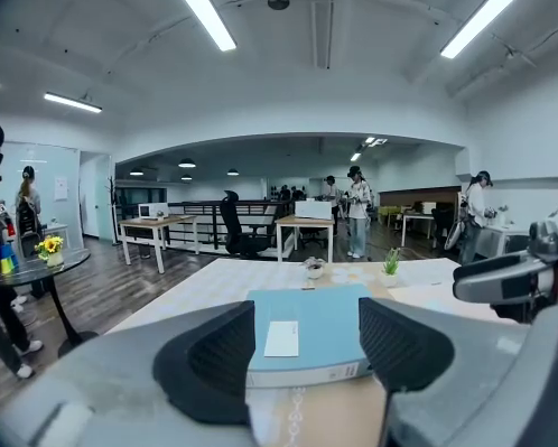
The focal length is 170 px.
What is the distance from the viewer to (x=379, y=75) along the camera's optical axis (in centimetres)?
194.2

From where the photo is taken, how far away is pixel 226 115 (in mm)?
2671

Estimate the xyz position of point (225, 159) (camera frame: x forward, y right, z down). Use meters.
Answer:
(5.532, -1.857, -2.155)

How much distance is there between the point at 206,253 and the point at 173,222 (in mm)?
991

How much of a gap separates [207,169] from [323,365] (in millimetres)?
6431

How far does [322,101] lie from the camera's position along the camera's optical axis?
7.468 feet

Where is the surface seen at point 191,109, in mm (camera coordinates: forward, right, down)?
(2796, -1788, -2187)

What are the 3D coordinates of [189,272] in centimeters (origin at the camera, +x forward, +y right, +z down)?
(246.9, -137.7, 75.4)

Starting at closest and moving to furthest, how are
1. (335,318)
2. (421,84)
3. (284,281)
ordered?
(335,318)
(284,281)
(421,84)

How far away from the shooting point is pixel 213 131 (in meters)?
2.77

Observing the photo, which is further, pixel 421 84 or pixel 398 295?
pixel 421 84

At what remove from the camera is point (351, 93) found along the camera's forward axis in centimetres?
213.7

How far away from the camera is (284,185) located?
570.0 cm

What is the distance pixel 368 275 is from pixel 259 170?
5.50m

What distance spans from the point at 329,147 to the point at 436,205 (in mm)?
3695

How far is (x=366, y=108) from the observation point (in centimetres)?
211.9

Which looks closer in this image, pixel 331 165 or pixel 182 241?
pixel 182 241

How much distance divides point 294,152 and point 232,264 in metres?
5.15

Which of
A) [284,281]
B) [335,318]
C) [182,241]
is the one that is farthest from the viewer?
[182,241]

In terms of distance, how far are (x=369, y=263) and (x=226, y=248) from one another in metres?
1.87

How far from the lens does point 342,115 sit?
7.359 feet

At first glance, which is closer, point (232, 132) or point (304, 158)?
point (232, 132)

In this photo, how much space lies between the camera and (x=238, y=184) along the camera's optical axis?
5.56 meters
